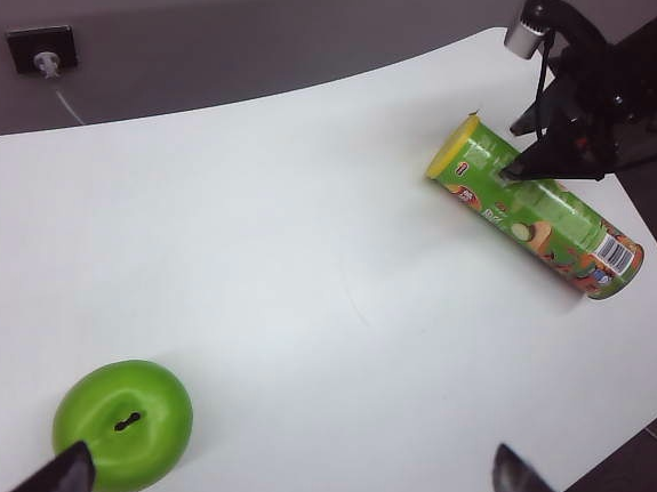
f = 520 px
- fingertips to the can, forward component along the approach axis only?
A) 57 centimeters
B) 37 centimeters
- B
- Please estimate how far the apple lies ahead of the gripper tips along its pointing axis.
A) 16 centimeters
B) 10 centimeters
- A
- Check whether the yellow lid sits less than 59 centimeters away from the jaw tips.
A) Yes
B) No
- A
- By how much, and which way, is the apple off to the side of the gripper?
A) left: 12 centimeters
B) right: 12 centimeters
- A
